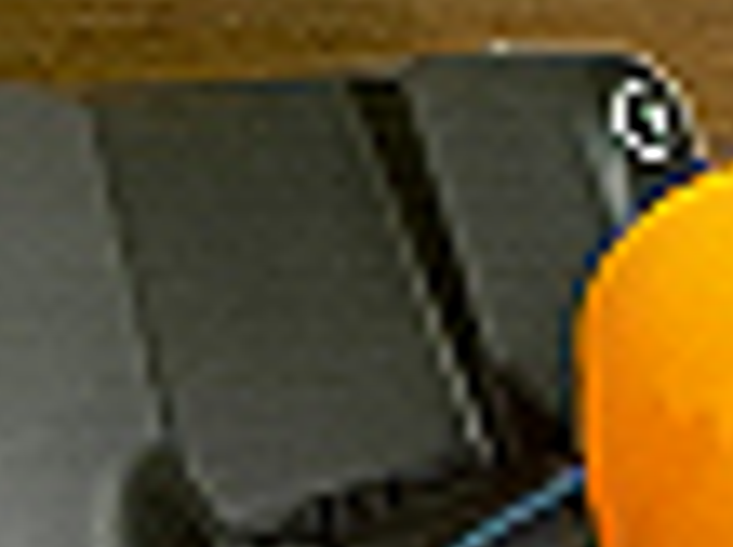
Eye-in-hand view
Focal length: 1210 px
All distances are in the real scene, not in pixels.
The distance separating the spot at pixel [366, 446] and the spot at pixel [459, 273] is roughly 11 centimeters.
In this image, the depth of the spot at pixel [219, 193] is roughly 66 centimeters.
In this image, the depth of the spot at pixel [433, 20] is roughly 93 centimeters.
